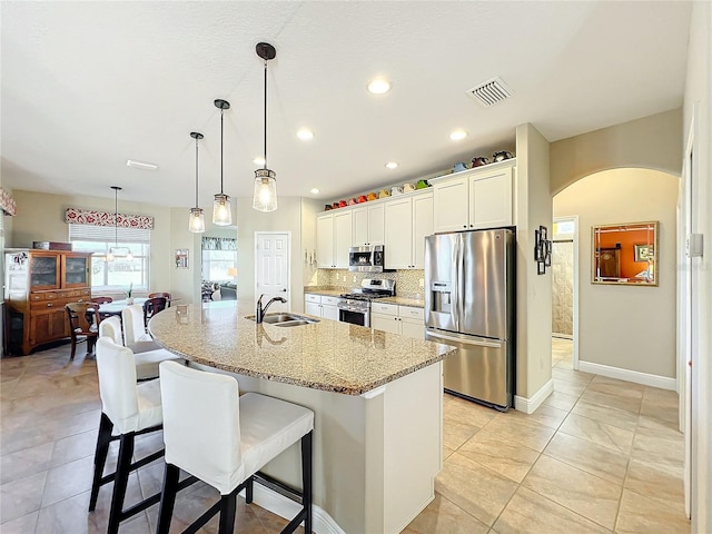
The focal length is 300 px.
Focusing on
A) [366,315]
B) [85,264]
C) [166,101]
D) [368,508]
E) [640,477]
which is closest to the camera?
[368,508]

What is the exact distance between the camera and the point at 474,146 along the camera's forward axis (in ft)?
10.8

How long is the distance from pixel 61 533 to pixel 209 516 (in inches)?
37.1

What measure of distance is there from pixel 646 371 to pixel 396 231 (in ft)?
11.1

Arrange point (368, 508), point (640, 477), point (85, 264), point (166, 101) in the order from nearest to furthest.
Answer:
point (368, 508) < point (640, 477) < point (166, 101) < point (85, 264)

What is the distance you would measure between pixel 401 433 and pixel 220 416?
89 centimetres

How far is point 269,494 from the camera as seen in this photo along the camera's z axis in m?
1.75

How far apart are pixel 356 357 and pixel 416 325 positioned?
2.35 meters

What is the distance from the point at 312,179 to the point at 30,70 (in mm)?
2985

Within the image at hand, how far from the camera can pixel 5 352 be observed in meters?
4.67

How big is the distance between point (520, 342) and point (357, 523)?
2.24m

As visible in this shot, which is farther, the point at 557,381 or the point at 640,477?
the point at 557,381

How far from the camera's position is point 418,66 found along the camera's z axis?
1.96m

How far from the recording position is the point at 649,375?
11.4 ft

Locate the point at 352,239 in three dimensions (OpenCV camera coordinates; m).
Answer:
(-0.07, -0.46, 5.15)

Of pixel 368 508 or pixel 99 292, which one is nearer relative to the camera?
pixel 368 508

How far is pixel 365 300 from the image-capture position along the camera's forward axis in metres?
4.39

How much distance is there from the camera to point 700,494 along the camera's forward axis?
4.07ft

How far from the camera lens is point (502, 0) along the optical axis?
58.1 inches

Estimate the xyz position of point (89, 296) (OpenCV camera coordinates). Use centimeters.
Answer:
(-486, 54, 556)

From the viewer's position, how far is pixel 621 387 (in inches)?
135

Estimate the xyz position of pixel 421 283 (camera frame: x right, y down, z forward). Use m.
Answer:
(0.97, 0.24, 4.54)

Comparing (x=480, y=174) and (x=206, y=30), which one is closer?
(x=206, y=30)
